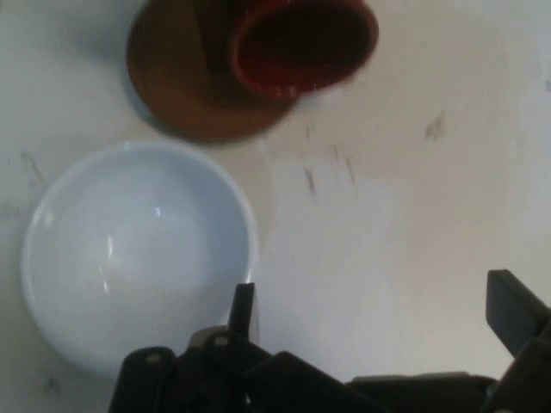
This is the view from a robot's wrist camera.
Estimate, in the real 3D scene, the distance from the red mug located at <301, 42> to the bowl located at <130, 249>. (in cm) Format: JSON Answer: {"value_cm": 19.7}
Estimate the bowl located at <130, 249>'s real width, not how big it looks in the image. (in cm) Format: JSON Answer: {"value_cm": 15.0}
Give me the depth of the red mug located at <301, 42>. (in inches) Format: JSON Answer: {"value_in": 15.3}
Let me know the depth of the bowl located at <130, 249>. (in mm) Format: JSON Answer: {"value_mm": 375}
